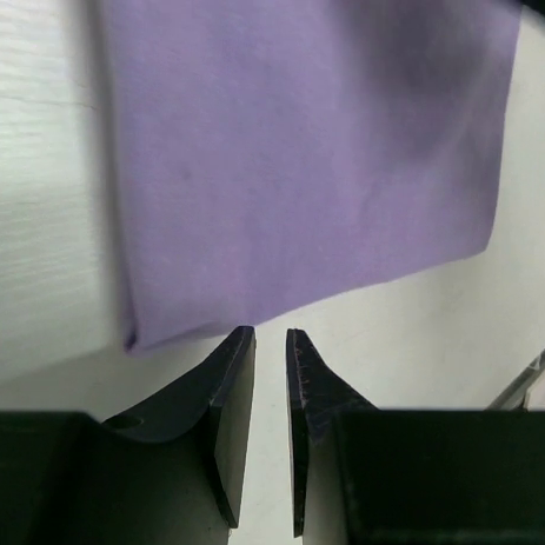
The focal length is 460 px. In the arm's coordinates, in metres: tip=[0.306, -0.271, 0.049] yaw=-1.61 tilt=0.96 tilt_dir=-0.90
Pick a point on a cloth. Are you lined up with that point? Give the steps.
Cloth: pixel (308, 144)
Spot straight below the gripper: (206, 313)
Gap right in the picture ≈ 0.051 m
Gap up in the picture ≈ 0.058 m
Picture right, in the arm's axes = (cos(yaw), sin(yaw)) = (cos(-1.61), sin(-1.61)) = (-0.039, -0.999)
Picture up, in the arm's axes = (-sin(yaw), cos(yaw)) = (0.999, -0.039)
Move = gap right * picture right + gap up * picture up = 0.051 * (-0.039, -0.999) + 0.058 * (0.999, -0.039) = (0.056, -0.053) m
Goal = tip + move = (0.306, -0.271) + (0.056, -0.053) = (0.362, -0.324) m
Distance to move = sqrt(0.056^2 + (-0.053)^2) = 0.077 m
Lined up (within 0.02 m)? 0.077 >= 0.02, so no
